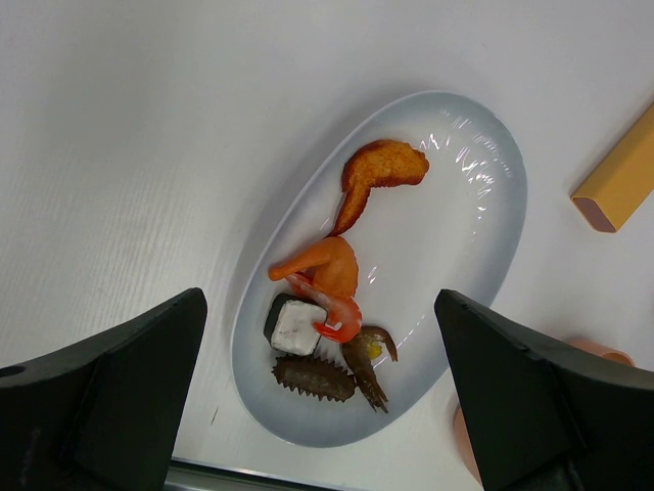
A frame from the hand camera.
(1) How far apart are the fingertips and the white plate @ [470, 205] in cm? Leave out the unit.
Solution: 25.0
(2) How far apart are the jaw tips and the shrimp @ [332, 276] in cm? Leave out the unit.
Solution: 16.5
(3) Does the dark-and-white cube @ [294, 325] lie on the left-hand or right-hand side of the gripper?
Solution: left
(4) What is the depth value of the dark-and-white cube @ [294, 325] in cm? Leave out the unit.
Solution: 30.7
